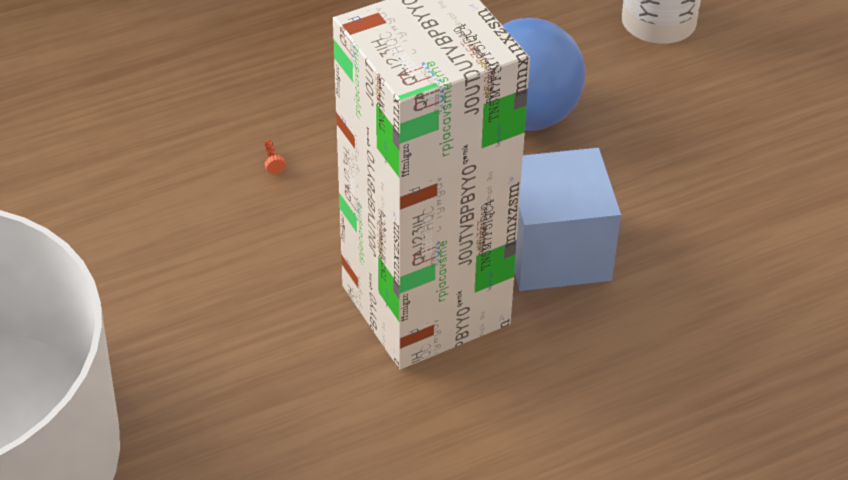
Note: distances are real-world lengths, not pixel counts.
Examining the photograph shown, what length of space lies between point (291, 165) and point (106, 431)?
0.241m

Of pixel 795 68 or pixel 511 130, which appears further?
pixel 795 68

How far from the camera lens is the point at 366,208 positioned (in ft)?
2.819

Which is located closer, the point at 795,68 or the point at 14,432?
the point at 14,432

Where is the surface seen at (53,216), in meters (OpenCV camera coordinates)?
(-0.213, -0.013, 0.979)

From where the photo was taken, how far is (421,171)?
80.4 centimetres

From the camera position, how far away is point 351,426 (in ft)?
2.880

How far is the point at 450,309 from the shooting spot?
889mm

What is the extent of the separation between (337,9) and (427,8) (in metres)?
0.308

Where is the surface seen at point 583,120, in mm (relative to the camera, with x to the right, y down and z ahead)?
(97, -73, 1039)

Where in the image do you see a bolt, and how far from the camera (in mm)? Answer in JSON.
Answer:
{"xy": [274, 159], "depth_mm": 996}

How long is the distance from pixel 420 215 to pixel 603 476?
0.163 meters

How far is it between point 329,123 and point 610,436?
0.280m

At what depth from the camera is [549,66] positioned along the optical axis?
38.79 inches

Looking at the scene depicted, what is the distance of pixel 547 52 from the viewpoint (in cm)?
98.6

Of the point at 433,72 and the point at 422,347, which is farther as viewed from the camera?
the point at 422,347

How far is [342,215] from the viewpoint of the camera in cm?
89.9

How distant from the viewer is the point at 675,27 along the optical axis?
108.2 cm
